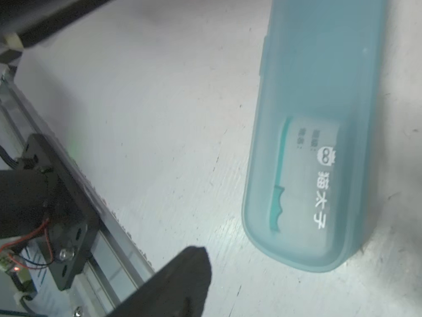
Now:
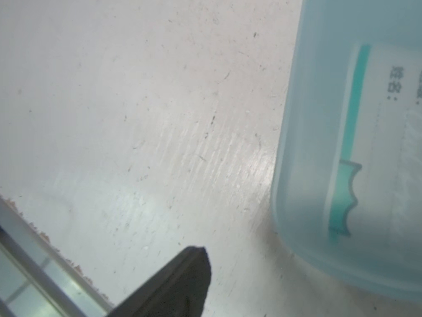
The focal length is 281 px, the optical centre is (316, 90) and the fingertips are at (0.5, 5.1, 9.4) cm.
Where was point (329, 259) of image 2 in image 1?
[271, 248]
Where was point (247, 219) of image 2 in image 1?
[233, 222]
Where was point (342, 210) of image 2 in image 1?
[275, 216]
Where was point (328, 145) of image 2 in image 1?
[269, 177]
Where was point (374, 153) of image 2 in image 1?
[290, 180]
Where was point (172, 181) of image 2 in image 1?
[195, 198]
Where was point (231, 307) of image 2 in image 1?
[222, 281]
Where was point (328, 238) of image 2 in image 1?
[270, 234]
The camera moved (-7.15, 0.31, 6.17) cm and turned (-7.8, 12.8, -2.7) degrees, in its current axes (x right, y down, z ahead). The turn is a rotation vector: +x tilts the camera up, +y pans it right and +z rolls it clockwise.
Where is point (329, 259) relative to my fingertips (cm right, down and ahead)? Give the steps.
In image 1: (271, 248)
Lens distortion: small
Without the rotation = (271, 248) rotated by (7.8, -12.8, 2.7) degrees = (202, 205)
Parallax in x = 202 - 329 = -127 px
Pixels from centre = 202 - 316 = -114 px
Depth = (focal length * move right - pixels from centre * move ahead) / parallax = (281 * (-7.15) - (-114) * 6.17) / (-127) = (-2009.15 - (-703.38)) / (-127) = -1305.77 / (-127) = 10.3 cm
Right of the camera ≈ 0.5 cm
Down from the camera ≈ 5.7 cm
From the fingertips = (right, down, depth) - fingertips = (0.5, 5.7, 10.3) - (0.5, 5.1, 9.4) = (0.0, 0.6, 0.9) cm
Would closing now pinch that exact spot? yes
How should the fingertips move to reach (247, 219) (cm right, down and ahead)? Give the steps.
In image 1: (233, 222)
Lens distortion: small
Without the rotation = (233, 222) rotated by (7.8, -12.8, 2.7) degrees = (160, 182)
Parallax in x = 160 - 247 = -87 px
Pixels from centre = 160 - 316 = -156 px
Depth = (focal length * move right - pixels from centre * move ahead) / parallax = (281 * (-7.15) - (-156) * 6.17) / (-87) = (-2009.15 - (-962.52)) / (-87) = -1046.63 / (-87) = 12.0 cm
Right of the camera ≈ -3.0 cm
Down from the camera ≈ 5.2 cm
From the fingertips = (right, down, depth) - fingertips = (-3.0, 5.2, 12.0) - (0.5, 5.1, 9.4) = (-3.5, 0.1, 2.6) cm
Would closing now pinch that exact spot? no
